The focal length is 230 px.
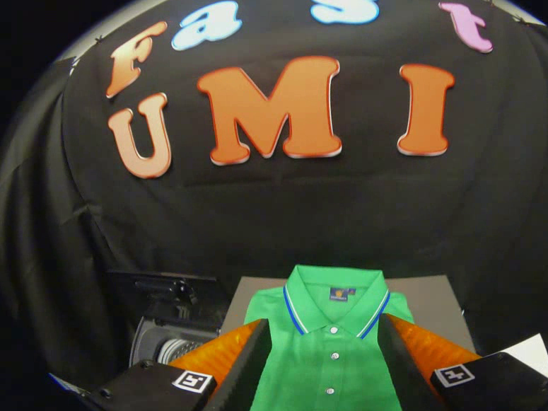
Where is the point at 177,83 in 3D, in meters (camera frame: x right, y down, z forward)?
(-0.307, -0.415, 0.550)

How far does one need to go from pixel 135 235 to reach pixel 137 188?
281mm

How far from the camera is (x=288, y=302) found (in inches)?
12.18

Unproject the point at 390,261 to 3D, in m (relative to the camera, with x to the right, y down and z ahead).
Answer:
(0.400, 0.219, 0.706)

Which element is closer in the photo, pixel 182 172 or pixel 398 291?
pixel 398 291

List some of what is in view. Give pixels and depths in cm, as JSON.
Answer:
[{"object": "folded shirt", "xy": [324, 368], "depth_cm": 21.2}, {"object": "desk", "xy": [429, 305], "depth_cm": 27.1}]

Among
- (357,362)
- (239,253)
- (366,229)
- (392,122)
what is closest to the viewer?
(357,362)

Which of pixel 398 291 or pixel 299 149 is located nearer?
pixel 398 291

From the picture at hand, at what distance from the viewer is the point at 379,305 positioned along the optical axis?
281 millimetres

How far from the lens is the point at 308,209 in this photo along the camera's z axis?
2.199 ft

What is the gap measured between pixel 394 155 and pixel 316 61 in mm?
351

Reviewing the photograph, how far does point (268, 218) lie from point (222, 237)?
19.6 cm

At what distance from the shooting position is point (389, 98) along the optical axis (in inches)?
18.39

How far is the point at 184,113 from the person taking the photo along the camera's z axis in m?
0.593

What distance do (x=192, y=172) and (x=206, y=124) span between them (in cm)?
17.4

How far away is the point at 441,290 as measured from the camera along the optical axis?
291 millimetres

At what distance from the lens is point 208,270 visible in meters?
0.898

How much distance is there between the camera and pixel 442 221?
0.594 metres
